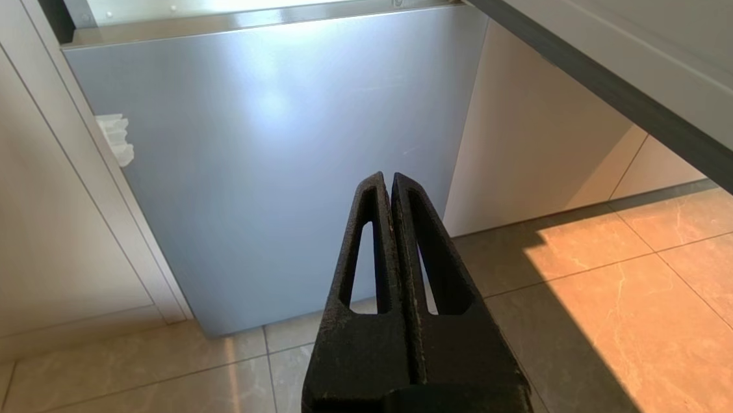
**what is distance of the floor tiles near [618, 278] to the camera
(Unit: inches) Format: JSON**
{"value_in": 48.8}

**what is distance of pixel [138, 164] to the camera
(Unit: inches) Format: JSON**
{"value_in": 25.3}

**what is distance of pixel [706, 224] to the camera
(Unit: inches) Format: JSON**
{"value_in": 54.7}

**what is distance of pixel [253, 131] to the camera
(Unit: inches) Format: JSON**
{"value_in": 26.4}

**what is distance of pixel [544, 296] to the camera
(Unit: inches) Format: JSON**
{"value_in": 46.7}

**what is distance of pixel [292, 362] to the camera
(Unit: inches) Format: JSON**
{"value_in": 40.6}

